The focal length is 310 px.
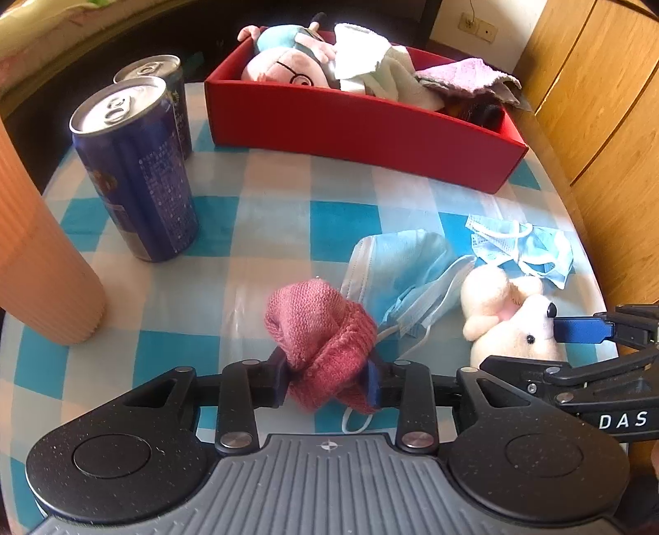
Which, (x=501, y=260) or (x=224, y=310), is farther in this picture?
(x=501, y=260)

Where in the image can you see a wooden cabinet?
(610, 103)

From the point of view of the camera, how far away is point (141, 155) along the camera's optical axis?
115 millimetres

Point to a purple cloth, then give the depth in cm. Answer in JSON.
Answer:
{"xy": [466, 78], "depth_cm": 24.6}

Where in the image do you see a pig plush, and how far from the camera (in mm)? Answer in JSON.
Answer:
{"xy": [284, 68], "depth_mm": 216}

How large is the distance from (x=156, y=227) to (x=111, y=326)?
7.3cm

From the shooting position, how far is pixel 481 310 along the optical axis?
0.554 ft

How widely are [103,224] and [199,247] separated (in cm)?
9.2

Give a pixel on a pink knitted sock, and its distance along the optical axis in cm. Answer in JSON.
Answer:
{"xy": [323, 336], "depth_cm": 12.1}

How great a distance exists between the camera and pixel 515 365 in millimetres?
130

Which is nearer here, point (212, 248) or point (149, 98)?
point (149, 98)

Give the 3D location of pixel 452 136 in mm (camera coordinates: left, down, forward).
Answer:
(-103, -118, 221)

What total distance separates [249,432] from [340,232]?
177 mm

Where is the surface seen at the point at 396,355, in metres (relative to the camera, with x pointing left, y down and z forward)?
(-0.041, 0.047, 0.179)

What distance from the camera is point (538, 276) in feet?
0.67

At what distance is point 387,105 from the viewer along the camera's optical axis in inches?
8.12

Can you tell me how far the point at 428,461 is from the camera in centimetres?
5.3

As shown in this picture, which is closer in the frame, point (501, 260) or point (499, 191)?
point (501, 260)

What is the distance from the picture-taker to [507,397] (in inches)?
2.96

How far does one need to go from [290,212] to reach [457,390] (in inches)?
6.95

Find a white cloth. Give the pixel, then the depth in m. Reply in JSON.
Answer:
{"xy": [371, 54], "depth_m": 0.196}

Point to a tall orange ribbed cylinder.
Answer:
(37, 255)

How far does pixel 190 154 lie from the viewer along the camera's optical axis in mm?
241
